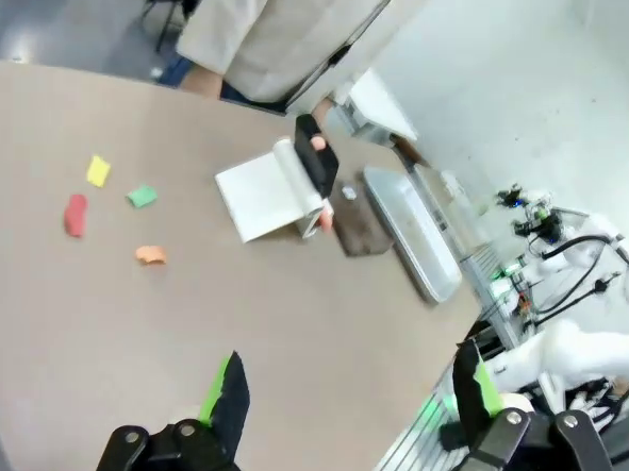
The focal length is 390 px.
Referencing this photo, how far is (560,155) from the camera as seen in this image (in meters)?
2.994

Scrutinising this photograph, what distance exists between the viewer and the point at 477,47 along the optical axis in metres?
2.991

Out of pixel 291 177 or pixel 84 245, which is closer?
pixel 84 245

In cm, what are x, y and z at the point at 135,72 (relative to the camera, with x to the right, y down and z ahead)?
(-92.3, -83.6, 172.6)

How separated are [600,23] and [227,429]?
370.4cm

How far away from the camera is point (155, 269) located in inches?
14.11

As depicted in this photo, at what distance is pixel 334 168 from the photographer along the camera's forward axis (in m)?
0.473

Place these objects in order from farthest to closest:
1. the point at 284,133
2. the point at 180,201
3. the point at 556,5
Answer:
the point at 556,5 > the point at 284,133 > the point at 180,201

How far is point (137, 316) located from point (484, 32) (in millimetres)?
3492

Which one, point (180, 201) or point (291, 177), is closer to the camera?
point (180, 201)

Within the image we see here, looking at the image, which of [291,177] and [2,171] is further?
[291,177]

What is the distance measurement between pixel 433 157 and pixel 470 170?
1.358 ft

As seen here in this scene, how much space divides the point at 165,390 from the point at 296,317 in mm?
210

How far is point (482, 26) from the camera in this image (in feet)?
8.915

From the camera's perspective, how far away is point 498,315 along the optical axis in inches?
73.80

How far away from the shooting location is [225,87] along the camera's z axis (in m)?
0.761

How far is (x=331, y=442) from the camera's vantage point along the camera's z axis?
40.2 cm

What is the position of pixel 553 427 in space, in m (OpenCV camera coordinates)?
(0.062, 0.050, 0.078)

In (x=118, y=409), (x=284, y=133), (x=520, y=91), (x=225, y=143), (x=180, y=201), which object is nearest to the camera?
(x=118, y=409)

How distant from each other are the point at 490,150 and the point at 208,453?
3.854 m

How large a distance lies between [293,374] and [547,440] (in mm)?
370

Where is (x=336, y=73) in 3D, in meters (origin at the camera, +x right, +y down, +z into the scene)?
(0.050, -0.370, 0.832)

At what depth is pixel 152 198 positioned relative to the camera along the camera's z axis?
1.304 feet
